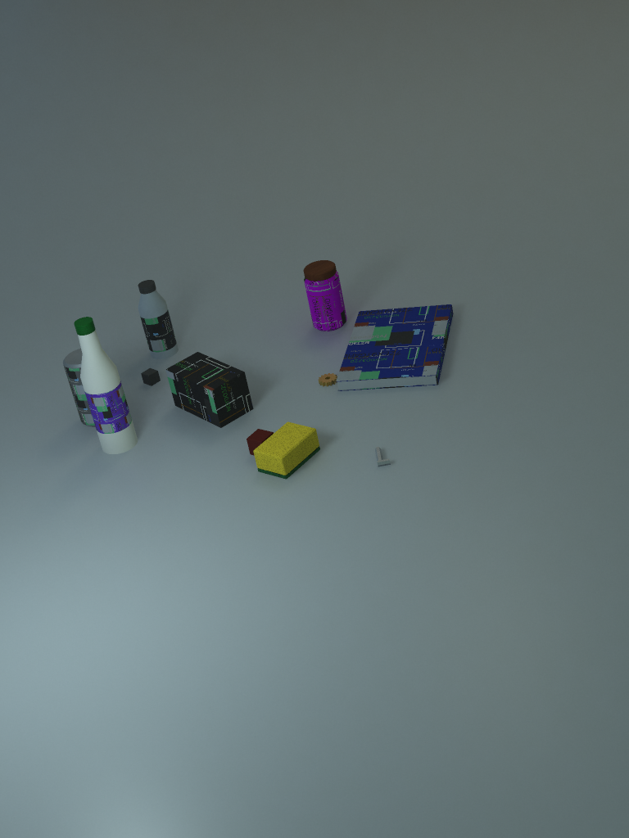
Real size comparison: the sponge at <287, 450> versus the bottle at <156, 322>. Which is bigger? the bottle
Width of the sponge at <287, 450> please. 7 cm
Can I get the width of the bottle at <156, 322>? 5 cm
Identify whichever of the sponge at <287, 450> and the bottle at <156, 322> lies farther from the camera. the bottle
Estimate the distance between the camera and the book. 237 cm
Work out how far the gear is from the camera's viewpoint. 234 cm
